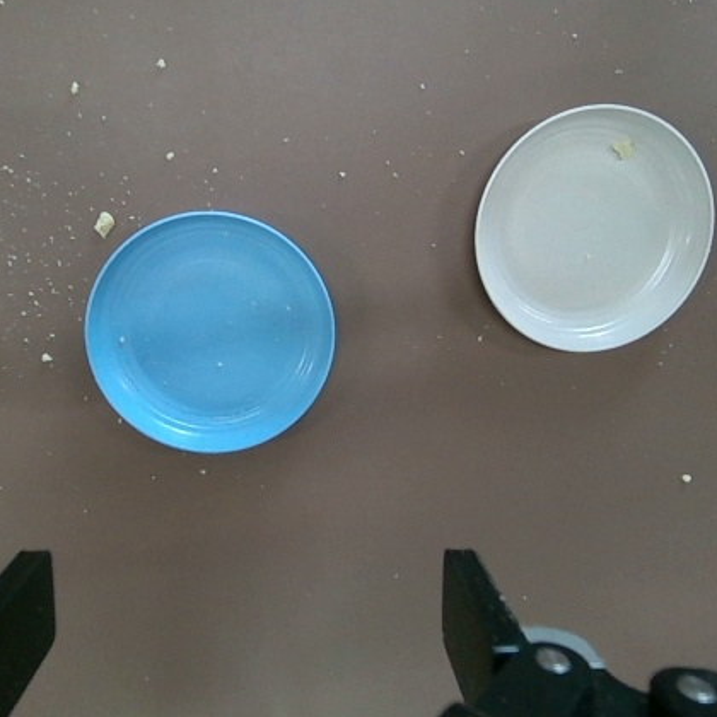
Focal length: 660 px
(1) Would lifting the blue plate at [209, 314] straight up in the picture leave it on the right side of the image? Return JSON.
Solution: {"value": "no"}
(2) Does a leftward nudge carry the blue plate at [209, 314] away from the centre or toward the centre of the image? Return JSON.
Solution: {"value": "away from the centre"}
